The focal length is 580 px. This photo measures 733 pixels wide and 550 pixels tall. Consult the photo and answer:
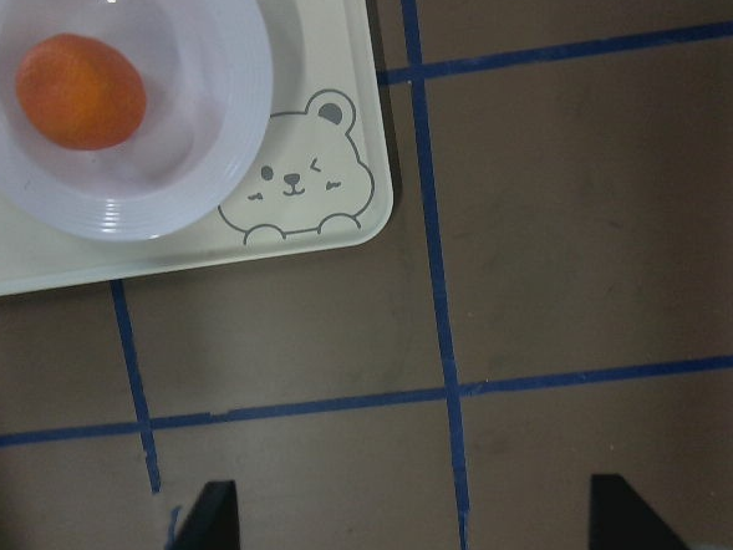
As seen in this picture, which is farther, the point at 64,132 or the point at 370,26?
the point at 370,26

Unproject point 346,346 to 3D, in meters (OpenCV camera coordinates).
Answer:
(-0.015, 0.055, 0.440)

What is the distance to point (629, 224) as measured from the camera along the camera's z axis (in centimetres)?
41.5

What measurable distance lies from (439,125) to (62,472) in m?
0.402

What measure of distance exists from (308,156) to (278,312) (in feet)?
0.390

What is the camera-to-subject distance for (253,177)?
0.421 metres

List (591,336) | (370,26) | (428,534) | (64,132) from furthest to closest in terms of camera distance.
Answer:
(428,534)
(591,336)
(370,26)
(64,132)

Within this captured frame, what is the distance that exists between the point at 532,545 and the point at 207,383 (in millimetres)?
289

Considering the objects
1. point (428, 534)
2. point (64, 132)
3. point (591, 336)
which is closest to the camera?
point (64, 132)

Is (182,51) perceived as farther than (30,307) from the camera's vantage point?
No

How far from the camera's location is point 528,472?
0.451m

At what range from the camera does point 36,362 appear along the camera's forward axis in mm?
452

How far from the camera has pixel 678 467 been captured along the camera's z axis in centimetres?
44.4

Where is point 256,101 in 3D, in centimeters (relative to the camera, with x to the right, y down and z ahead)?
(-7.7, -12.2, 40.8)

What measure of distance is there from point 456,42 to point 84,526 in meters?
0.476

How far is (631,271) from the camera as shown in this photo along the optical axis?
0.421 meters

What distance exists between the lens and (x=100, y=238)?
16.80 inches

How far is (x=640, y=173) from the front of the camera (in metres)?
0.409

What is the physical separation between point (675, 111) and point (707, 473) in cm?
27.5

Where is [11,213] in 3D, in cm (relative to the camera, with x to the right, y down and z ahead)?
(-26.5, -4.6, 43.3)

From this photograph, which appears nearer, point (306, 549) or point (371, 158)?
point (371, 158)

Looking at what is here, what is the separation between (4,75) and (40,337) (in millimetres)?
195

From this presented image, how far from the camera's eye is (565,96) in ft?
1.321
